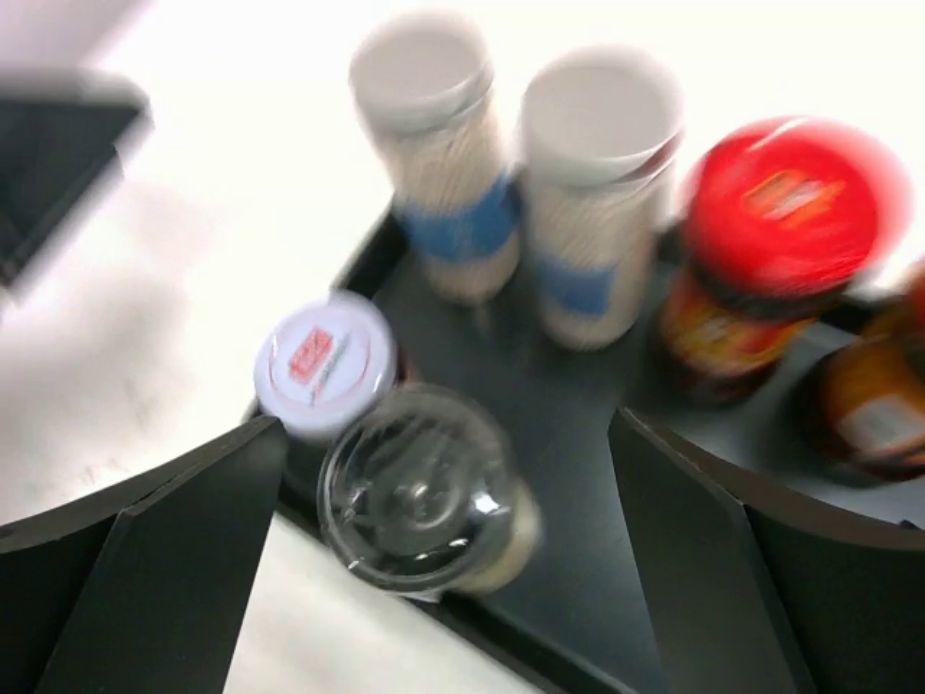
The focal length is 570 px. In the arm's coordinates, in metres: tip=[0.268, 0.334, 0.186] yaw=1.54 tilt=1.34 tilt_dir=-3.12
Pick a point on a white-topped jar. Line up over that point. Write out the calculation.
White-topped jar: pixel (325, 365)
Spot straight below the gripper: (463, 451)
Gap right in the picture ≈ -0.068 m
Gap up in the picture ≈ 0.053 m
Picture right, in the arm's axes = (cos(yaw), sin(yaw)) = (cos(1.54), sin(1.54)) = (0.031, 1.000)
Picture up, in the arm's axes = (-sin(yaw), cos(yaw)) = (-1.000, 0.031)
Move = gap right * picture right + gap up * picture up = -0.068 * (0.031, 1.000) + 0.053 * (-1.000, 0.031) = (-0.055, -0.066) m
Goal = tip + move = (0.268, 0.334) + (-0.055, -0.066) = (0.213, 0.268) m
Distance to move = sqrt((-0.055)^2 + (-0.066)^2) = 0.086 m
Already lined up (within 0.02 m)? 0.086 >= 0.02, so no
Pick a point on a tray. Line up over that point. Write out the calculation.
Tray: pixel (570, 628)
Spot straight below the gripper: (463, 451)
Gap right in the picture ≈ 0.023 m
Gap up in the picture ≈ -0.047 m
Picture right, in the arm's axes = (cos(yaw), sin(yaw)) = (cos(1.54), sin(1.54)) = (0.031, 1.000)
Picture up, in the arm's axes = (-sin(yaw), cos(yaw)) = (-1.000, 0.031)
Move = gap right * picture right + gap up * picture up = 0.023 * (0.031, 1.000) + (-0.047) * (-1.000, 0.031) = (0.048, 0.022) m
Goal = tip + move = (0.268, 0.334) + (0.048, 0.022) = (0.316, 0.356) m
Distance to move = sqrt(0.048^2 + 0.022^2) = 0.053 m
Already lined up (within 0.02 m)? 0.053 >= 0.02, so no
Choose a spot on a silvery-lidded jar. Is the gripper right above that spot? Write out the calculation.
Silvery-lidded jar: pixel (428, 512)
Spot straight below the gripper: (463, 451)
Gap right in the picture ≈ -0.011 m
Gap up in the picture ≈ -0.017 m
Picture right, in the arm's axes = (cos(yaw), sin(yaw)) = (cos(1.54), sin(1.54)) = (0.031, 1.000)
Picture up, in the arm's axes = (-sin(yaw), cos(yaw)) = (-1.000, 0.031)
Move = gap right * picture right + gap up * picture up = -0.011 * (0.031, 1.000) + (-0.017) * (-1.000, 0.031) = (0.017, -0.012) m
Goal = tip + move = (0.268, 0.334) + (0.017, -0.012) = (0.285, 0.322) m
Distance to move = sqrt(0.017^2 + (-0.012)^2) = 0.021 m
Lined up (within 0.02 m)? 0.021 >= 0.02, so no
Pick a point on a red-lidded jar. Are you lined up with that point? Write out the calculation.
Red-lidded jar: pixel (782, 227)
Spot straight below the gripper: (463, 451)
Gap right in the picture ≈ 0.106 m
Gap up in the picture ≈ 0.068 m
Picture right, in the arm's axes = (cos(yaw), sin(yaw)) = (cos(1.54), sin(1.54)) = (0.031, 1.000)
Picture up, in the arm's axes = (-sin(yaw), cos(yaw)) = (-1.000, 0.031)
Move = gap right * picture right + gap up * picture up = 0.106 * (0.031, 1.000) + 0.068 * (-1.000, 0.031) = (-0.065, 0.108) m
Goal = tip + move = (0.268, 0.334) + (-0.065, 0.108) = (0.203, 0.442) m
Distance to move = sqrt((-0.065)^2 + 0.108^2) = 0.126 m
Lined up (within 0.02 m)? 0.126 >= 0.02, so no
